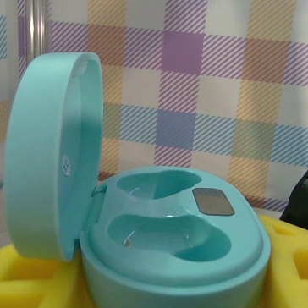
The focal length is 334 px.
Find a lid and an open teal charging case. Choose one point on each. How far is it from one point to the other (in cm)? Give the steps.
Lid: at (51, 151), depth ≈ 4.9 cm
Open teal charging case: at (169, 243), depth ≈ 6.7 cm
Offset across the image ≈ 2.7 cm
Depth offset = 6.7 - 4.9 = 1.8 cm
Straight-line distance = sqrt(offset across the image^2 + depth offset^2) = sqrt(2.7^2 + 1.8^2) = 3.2 cm
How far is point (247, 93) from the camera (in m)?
0.721
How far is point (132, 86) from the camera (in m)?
0.765
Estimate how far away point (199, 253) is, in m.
0.067
